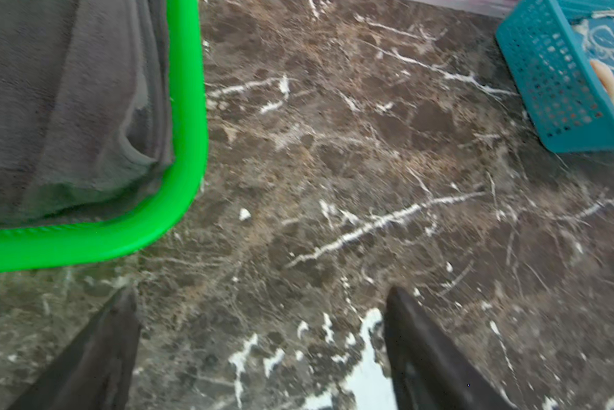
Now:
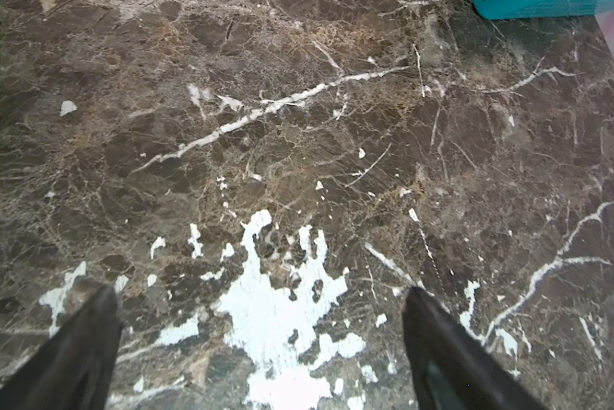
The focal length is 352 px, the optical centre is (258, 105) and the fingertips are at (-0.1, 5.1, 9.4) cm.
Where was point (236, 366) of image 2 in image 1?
out of view
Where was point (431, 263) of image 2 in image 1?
[511, 374]
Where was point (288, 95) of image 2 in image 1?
[390, 213]
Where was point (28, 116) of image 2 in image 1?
[221, 219]
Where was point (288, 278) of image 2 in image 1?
[395, 370]
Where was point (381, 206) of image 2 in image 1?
[467, 316]
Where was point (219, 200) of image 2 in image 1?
[343, 296]
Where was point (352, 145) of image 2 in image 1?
[441, 259]
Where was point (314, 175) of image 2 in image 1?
[412, 282]
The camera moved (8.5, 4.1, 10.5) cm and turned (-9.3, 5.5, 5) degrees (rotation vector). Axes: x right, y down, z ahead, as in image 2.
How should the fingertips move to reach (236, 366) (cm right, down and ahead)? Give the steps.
Match in image 1: out of view, so can't triangulate
Depth by eye ~ 22.2 cm
Right of the camera ~ -1.4 cm
Down from the camera ~ 15.4 cm
Offset = (right, down, depth) - fingertips = (-1.4, 15.4, 22.2) - (-0.1, 5.1, 9.4) = (-1.3, 10.3, 12.8) cm
Between the fingers? no
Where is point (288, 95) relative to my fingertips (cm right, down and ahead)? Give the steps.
Match in image 1: (390, 213)
Lens distortion: small
Without the rotation = (390, 213) rotated by (9.3, -5.5, -5) degrees = (355, 141)
Shift in x = 355 - 288 = 67 px
Pixels from centre = 355 - 258 = 97 px
Depth = (focal length * move right - pixels from centre * move ahead) / shift = (352 * 8.5 - 97 * 10.5) / 67 = (2992 - 1018.5) / 67 = 1973.5 / 67 = 29.5 cm
Right of the camera = (x - centre x) * depth / focal length = (288 - 258) * 29.5 / 352 = 2.5 cm
Down from the camera = (y - centre y) * depth / focal length = (95 - 105) * 29.5 / 352 = -0.8 cm
Offset = (right, down, depth) - fingertips = (2.5, -0.8, 29.5) - (-0.1, 5.1, 9.4) = (2.6, -5.9, 20.1) cm
Between the fingers? no
